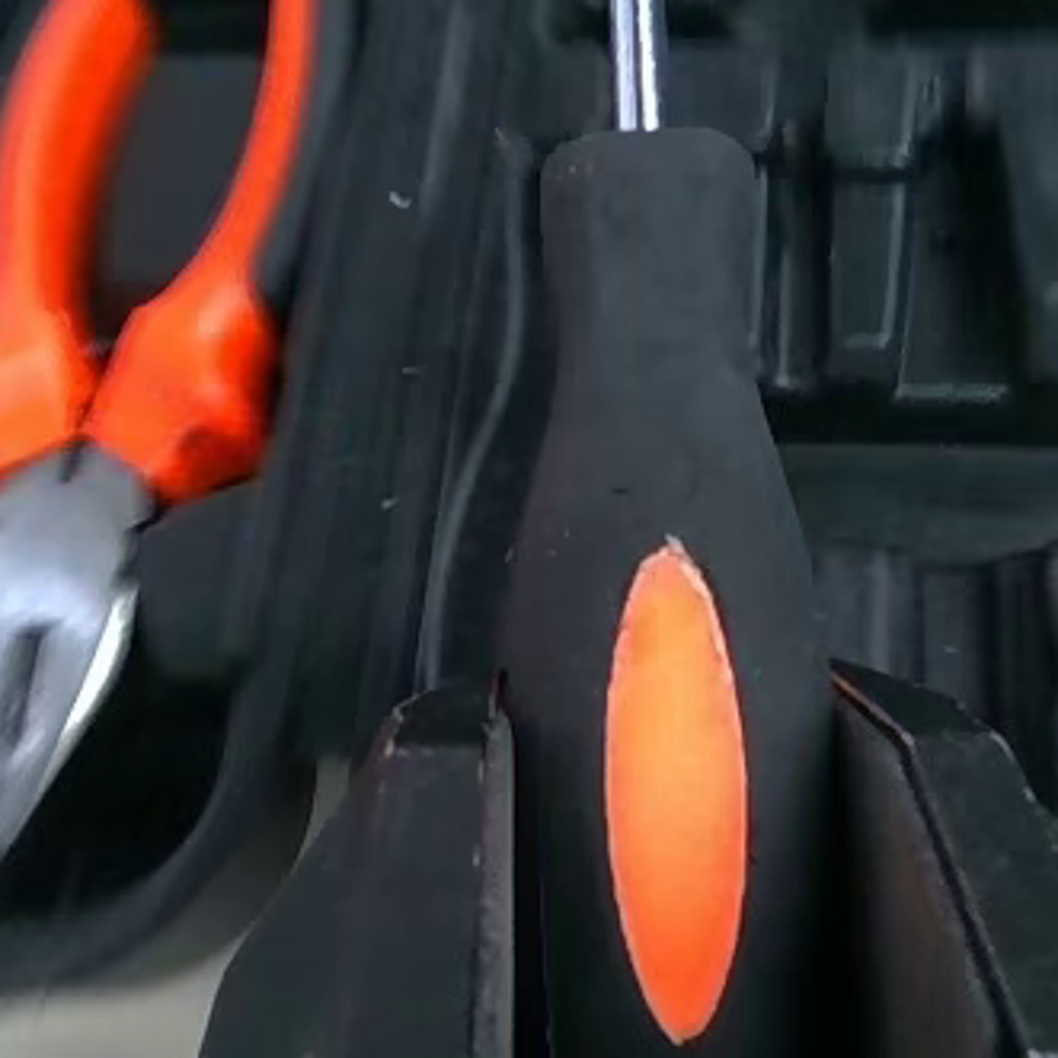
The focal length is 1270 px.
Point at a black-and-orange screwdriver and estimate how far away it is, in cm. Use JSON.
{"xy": [679, 1037], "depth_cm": 7.5}
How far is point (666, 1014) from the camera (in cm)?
7.5
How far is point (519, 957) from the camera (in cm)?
7.8
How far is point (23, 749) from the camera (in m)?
0.139
